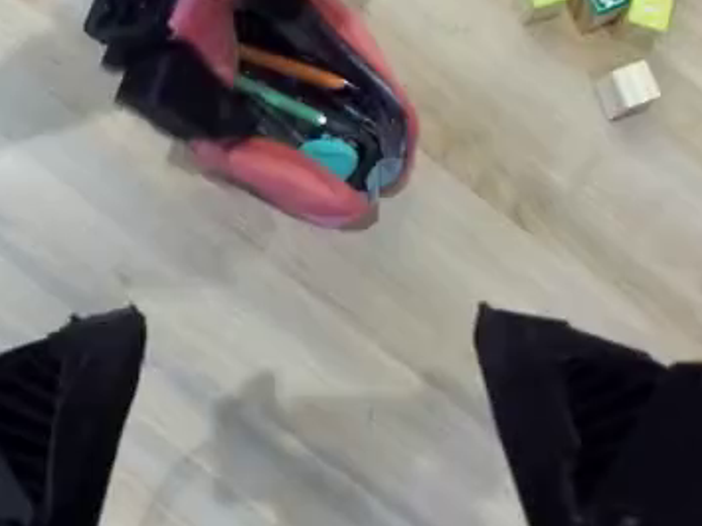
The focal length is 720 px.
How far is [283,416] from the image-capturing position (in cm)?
51.8

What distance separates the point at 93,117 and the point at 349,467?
318mm

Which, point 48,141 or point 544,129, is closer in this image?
point 48,141

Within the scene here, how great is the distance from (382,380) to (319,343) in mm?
54

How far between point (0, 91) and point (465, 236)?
36.2 cm

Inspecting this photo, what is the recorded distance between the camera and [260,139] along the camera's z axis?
1.589 feet

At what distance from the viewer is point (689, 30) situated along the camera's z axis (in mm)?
597

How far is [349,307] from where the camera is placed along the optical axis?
1.751 feet

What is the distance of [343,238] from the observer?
540mm

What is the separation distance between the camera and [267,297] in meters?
0.527

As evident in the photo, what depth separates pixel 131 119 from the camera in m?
0.531

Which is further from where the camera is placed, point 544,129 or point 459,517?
point 544,129

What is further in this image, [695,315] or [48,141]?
[695,315]

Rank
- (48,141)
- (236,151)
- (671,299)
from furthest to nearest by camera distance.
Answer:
1. (671,299)
2. (48,141)
3. (236,151)

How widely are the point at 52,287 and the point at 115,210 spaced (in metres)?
0.072

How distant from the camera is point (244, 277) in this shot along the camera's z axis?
527 mm

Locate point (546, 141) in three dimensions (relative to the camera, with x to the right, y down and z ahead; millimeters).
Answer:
(150, -94, 570)

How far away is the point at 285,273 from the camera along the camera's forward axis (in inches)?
20.91

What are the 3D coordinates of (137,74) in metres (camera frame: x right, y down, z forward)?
(-0.118, -0.104, 0.395)

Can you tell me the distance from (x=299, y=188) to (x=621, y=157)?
264 millimetres

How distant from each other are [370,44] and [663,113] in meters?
0.253

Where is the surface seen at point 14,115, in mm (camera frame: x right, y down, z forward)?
(-248, -109, 520)

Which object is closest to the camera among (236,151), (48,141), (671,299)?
(236,151)
